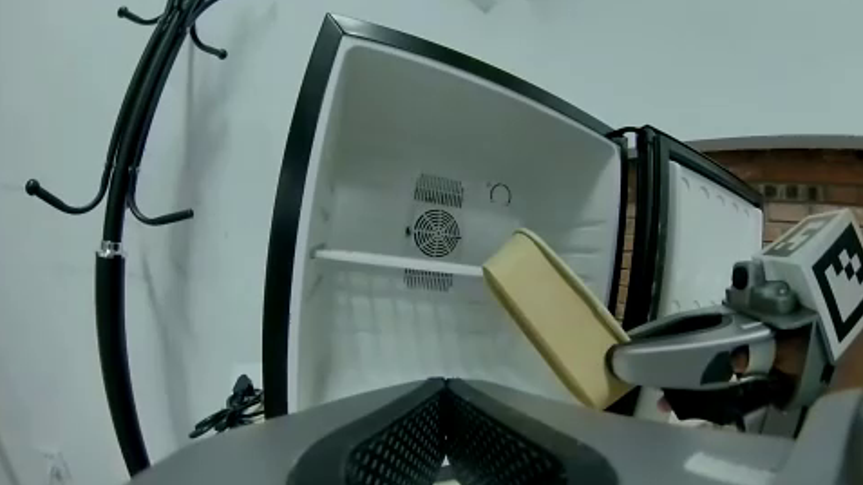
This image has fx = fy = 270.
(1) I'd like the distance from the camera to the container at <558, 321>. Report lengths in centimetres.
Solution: 18.0 centimeters
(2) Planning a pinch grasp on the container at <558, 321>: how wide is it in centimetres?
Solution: 5.4 centimeters
